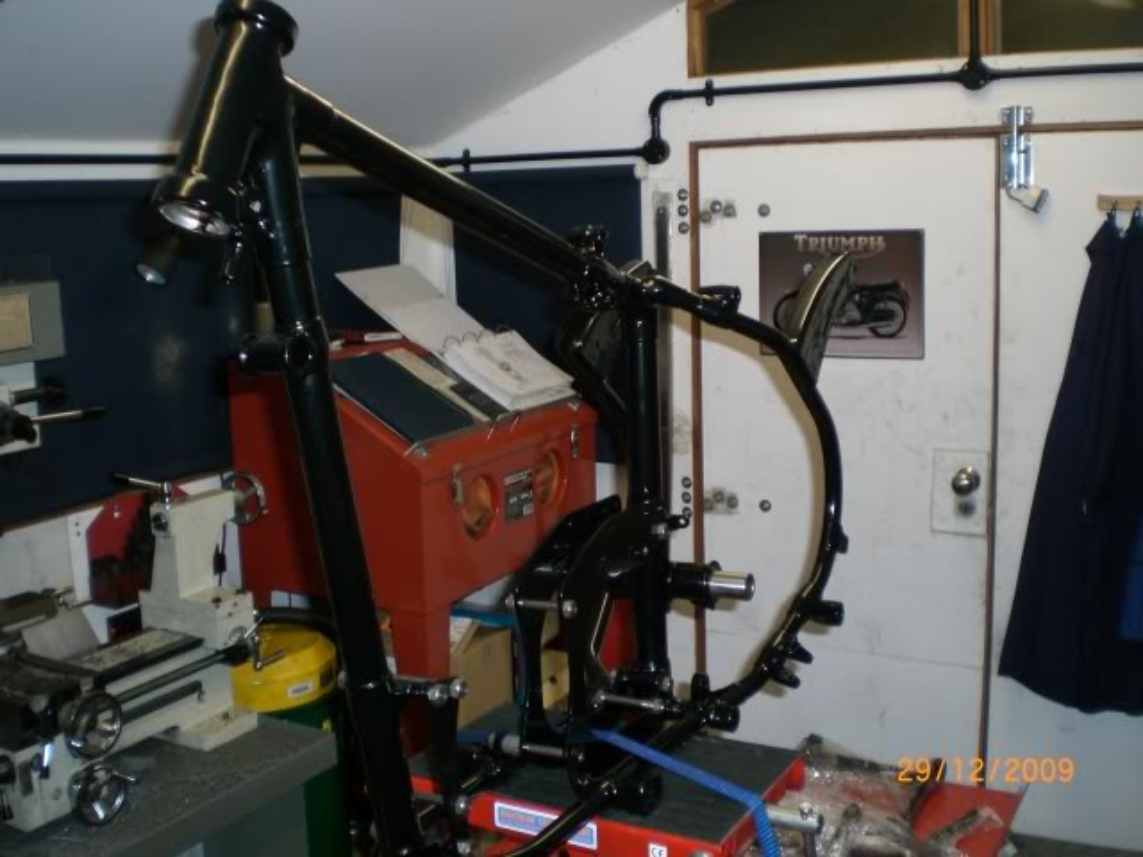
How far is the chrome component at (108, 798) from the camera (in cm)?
192.2
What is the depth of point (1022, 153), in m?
2.725
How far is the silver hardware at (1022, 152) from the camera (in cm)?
274.6
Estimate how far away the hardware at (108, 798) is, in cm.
192.2
